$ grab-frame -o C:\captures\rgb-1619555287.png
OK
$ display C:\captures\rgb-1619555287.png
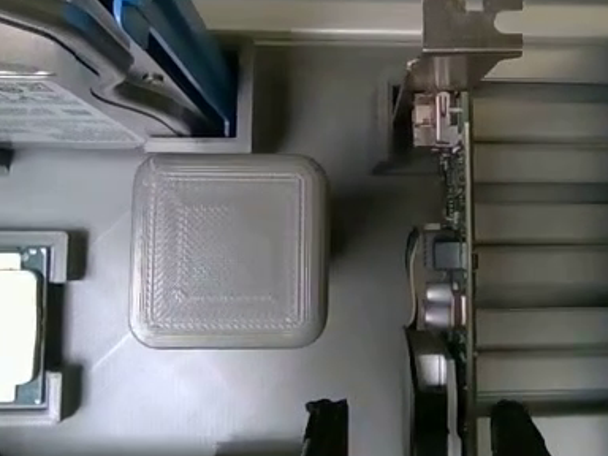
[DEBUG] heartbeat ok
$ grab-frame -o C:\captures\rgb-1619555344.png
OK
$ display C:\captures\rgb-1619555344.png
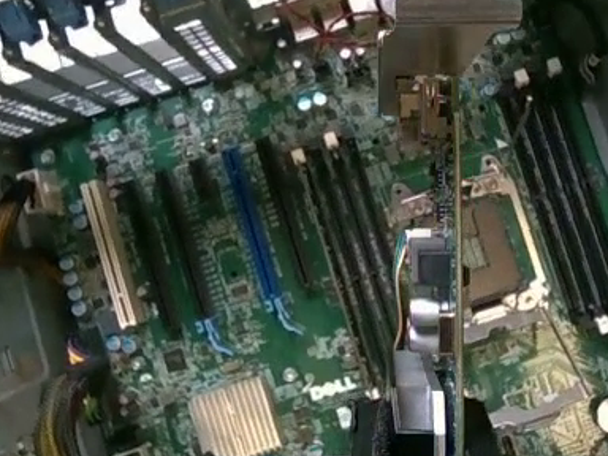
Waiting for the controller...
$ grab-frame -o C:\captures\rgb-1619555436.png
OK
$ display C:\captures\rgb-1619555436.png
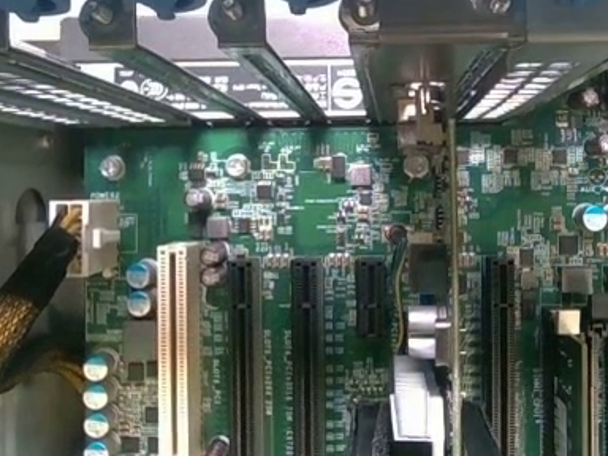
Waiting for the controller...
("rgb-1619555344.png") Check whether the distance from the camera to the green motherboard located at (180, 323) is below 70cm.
Yes.

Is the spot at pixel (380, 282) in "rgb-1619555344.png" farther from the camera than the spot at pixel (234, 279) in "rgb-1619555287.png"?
Yes.

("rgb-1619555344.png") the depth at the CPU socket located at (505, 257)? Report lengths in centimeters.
35.5

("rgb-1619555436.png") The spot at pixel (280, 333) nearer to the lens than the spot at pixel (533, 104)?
No.

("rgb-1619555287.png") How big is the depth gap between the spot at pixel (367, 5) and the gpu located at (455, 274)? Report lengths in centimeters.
8.5

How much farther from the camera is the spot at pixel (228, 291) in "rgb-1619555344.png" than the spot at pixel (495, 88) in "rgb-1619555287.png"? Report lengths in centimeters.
13.9

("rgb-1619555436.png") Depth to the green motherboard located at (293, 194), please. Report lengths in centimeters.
20.8

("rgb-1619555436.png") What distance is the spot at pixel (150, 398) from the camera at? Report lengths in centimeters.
21.7

